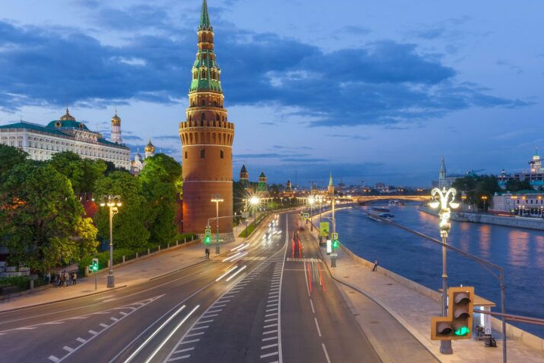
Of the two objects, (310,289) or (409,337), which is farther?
(310,289)

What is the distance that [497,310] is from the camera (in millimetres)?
39255

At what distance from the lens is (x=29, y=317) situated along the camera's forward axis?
101 ft

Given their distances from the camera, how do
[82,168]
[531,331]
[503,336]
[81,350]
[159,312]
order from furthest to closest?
[82,168]
[531,331]
[159,312]
[81,350]
[503,336]

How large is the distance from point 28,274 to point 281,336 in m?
34.7

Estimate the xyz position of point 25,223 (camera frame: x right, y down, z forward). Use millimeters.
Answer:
(-21074, 3658, 39691)

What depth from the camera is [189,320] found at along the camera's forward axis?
2923cm

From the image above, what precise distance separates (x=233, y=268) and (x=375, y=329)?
2928 centimetres

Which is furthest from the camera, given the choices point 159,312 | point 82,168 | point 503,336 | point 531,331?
point 82,168

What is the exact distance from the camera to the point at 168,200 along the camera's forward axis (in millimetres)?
70555

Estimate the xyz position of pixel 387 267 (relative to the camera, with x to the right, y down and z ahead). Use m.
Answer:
(18.50, 13.82, 71.37)

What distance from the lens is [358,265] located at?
180 feet

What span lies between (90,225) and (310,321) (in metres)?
25.4

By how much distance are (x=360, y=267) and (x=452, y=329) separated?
37.8 m

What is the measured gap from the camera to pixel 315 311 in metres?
31.7

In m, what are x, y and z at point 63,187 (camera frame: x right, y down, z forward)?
(-18.78, 0.65, 41.88)

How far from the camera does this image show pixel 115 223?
5810 cm

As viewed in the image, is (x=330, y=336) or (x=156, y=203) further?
(x=156, y=203)

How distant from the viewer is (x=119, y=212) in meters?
57.9

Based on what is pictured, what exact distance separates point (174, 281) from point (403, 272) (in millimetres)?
37386

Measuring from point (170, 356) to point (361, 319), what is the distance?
12838mm

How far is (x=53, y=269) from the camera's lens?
162 ft

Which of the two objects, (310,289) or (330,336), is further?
(310,289)
